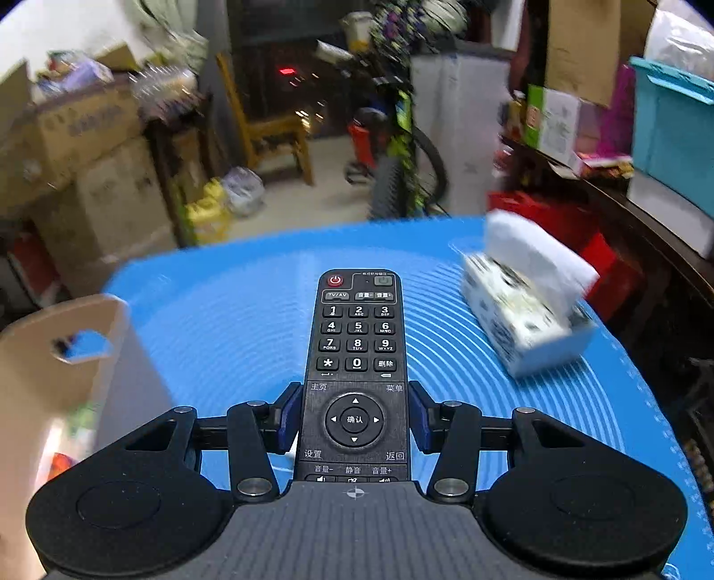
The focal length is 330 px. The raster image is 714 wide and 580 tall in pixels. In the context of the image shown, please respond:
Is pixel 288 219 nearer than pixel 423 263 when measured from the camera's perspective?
No

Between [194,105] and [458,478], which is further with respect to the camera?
[194,105]

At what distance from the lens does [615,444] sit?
204 mm

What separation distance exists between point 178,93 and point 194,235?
63.2cm

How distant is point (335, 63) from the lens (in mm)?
1009

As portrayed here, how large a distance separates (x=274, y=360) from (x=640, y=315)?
0.76m

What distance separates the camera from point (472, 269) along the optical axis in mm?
316

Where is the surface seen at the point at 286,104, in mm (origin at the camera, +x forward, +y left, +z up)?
(2519, 609, 1898)

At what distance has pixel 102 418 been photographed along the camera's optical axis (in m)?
0.14

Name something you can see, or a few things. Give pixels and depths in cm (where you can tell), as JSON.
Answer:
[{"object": "beige bin", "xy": [67, 357]}, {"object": "tissue box", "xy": [527, 321], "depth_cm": 25.2}, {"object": "blue mat", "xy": [250, 312], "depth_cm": 36.3}, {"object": "black remote control", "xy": [357, 357], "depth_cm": 13.0}]

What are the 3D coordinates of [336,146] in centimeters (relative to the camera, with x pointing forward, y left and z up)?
(260.0, 15.2, 145.2)

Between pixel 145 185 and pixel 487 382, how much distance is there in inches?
44.02

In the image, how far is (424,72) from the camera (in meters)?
1.28

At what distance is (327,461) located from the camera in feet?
0.34

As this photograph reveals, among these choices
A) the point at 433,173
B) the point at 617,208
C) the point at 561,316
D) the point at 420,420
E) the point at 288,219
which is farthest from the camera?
the point at 288,219

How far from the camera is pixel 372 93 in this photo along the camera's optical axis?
697mm

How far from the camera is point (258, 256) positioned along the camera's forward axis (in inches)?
17.88

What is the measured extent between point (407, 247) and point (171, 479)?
42.1 cm
